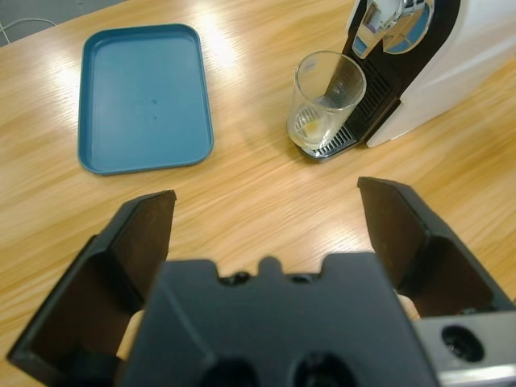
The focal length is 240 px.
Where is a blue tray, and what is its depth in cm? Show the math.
Location: (146, 97)
Opposite edges: (79, 105), (206, 90)
Size in the image = √((206 - 79)² + (105 - 90)²) = 128 px
Actual size ≈ 17.0 cm
Distance = focal length × actual size / size in the image = 240 × 17.0 / 128 = 31.9 cm
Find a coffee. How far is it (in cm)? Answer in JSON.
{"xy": [310, 128], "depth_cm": 26.5}
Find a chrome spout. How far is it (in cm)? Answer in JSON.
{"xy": [387, 19], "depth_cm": 17.9}
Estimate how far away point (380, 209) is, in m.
0.102
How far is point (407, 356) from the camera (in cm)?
4.0
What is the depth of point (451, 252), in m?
0.070
